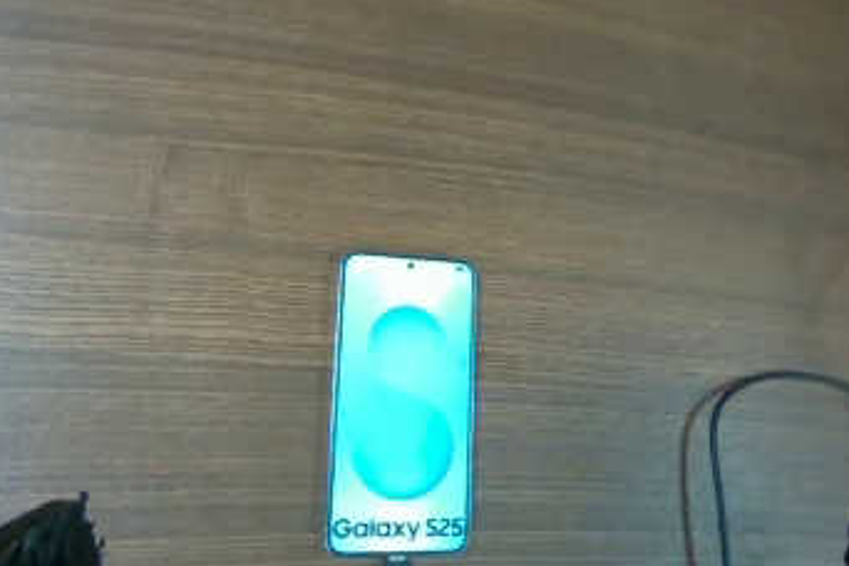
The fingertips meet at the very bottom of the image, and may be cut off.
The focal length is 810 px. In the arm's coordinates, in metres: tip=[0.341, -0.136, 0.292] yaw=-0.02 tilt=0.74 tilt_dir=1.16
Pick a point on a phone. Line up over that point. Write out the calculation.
Phone: at (400, 453)
Going straight down, the gripper lands at: (266, 468)
Error right in the image ≈ 0.063 m
Error up in the image ≈ 0.007 m
Image right, in the arm's axes = (cos(yaw), sin(yaw)) = (cos(-0.02), sin(-0.02)) = (1.000, -0.020)
Image up, in the arm's axes = (-sin(yaw), cos(yaw)) = (0.020, 1.000)
Move = error right × image right + error up × image up = 0.063 × (1.000, -0.020) + 0.007 × (0.020, 1.000) = (0.063, 0.006) m
Goal = tip + move = (0.341, -0.136) + (0.063, 0.006) = (0.404, -0.130) m
Length of the move = √(0.063² + 0.006²) = 0.063 m
Lined up before moving (within 0.02 m)? 0.063 ≥ 0.02, so no
